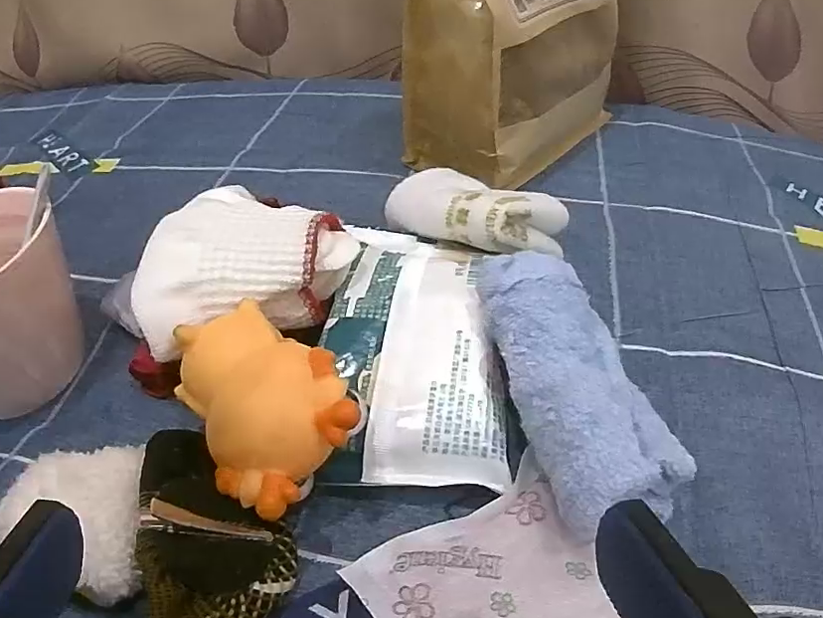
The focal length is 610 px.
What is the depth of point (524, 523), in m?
0.181
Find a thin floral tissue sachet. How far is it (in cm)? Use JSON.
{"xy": [492, 615], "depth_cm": 16.2}
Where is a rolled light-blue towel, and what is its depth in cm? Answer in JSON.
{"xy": [573, 381], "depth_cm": 18.4}
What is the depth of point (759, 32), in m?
0.366
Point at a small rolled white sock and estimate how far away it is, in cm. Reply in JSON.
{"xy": [476, 219], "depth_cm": 25.4}
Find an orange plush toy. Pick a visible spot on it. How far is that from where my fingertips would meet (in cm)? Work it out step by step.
Where the fingertips would meet: at (345, 494), depth ≈ 12.9 cm
Orange plush toy: at (266, 409), depth ≈ 18.5 cm
Forward = object depth − fingertip depth = 18.5 − 12.9 = 5.6 cm
Right of the fingertips ≈ -2.4 cm
Down from the fingertips ≈ -1.1 cm
Total distance = √(forward² + right² + down²) = √(5.6² + (-2.4)² + (-1.1)²) = 6.2 cm
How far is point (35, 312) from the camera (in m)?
0.242
